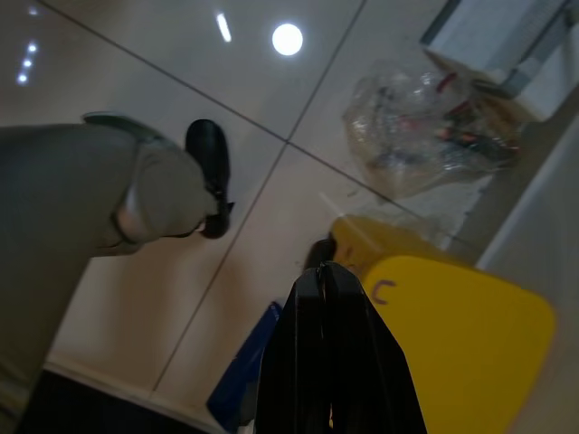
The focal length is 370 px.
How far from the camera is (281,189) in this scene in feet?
2.125

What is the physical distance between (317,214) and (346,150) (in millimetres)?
125

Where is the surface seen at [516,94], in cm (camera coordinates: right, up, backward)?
(33.7, 17.5, -53.9)

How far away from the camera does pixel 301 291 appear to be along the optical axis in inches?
3.42

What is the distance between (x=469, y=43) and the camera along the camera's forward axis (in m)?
0.592

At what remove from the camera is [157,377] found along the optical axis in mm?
700

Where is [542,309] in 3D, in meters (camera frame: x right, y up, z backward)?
(0.293, -0.113, -0.420)

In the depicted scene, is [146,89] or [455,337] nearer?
[455,337]

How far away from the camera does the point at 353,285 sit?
0.086 meters

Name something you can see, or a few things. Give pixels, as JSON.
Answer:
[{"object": "crumpled clear plastic bag", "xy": [425, 126]}]

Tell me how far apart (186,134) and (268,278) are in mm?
293

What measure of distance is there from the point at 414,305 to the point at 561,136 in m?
0.390

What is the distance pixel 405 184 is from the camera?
593 millimetres

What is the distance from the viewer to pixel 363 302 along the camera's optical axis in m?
0.081

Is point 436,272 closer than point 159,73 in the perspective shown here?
Yes

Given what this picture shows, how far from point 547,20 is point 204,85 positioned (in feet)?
1.720

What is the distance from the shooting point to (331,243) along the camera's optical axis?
0.643m
